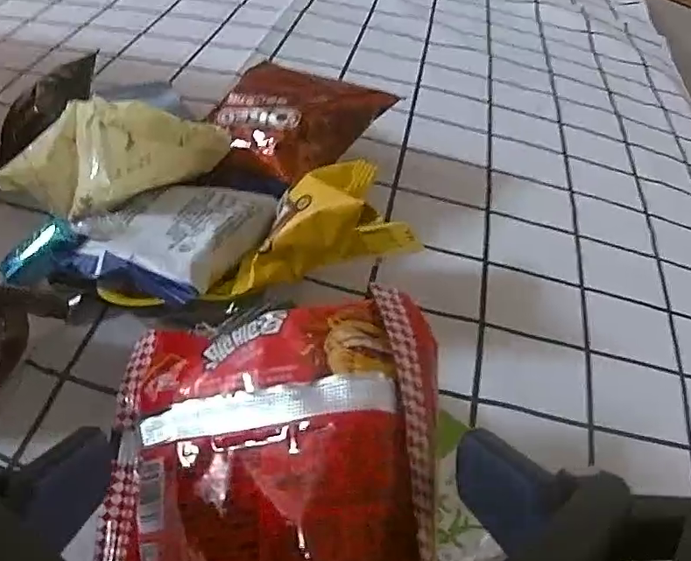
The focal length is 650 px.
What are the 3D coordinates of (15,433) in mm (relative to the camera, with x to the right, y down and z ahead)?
(-108, 51, 191)

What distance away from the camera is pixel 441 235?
0.29 meters

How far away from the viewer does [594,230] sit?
31.8cm

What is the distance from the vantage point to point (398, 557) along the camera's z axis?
13.3 centimetres

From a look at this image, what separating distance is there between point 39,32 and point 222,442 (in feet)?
1.22

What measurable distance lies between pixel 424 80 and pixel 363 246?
0.741 feet

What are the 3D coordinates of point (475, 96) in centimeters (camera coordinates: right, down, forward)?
(8.5, -11.7, 40.1)

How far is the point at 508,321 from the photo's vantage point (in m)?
0.26

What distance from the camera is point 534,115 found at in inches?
15.59

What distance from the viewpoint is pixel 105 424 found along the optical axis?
0.20 metres

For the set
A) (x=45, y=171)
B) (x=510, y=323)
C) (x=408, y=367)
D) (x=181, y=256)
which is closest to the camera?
(x=408, y=367)

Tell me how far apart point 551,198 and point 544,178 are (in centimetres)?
1.7

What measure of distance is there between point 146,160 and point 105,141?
18 mm

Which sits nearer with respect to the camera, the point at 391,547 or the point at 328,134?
the point at 391,547

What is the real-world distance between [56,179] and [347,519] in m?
0.18

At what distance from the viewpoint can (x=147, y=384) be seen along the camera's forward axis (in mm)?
180

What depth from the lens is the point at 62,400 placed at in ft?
0.67

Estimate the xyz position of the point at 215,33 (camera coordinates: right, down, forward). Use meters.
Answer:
(-0.086, -0.169, 0.418)

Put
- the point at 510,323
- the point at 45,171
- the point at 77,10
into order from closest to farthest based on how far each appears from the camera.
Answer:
the point at 45,171, the point at 510,323, the point at 77,10

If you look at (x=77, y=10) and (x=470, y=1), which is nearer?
(x=77, y=10)

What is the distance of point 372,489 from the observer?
0.460 ft

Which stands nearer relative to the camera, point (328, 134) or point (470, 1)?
point (328, 134)

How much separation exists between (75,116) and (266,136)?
0.264ft
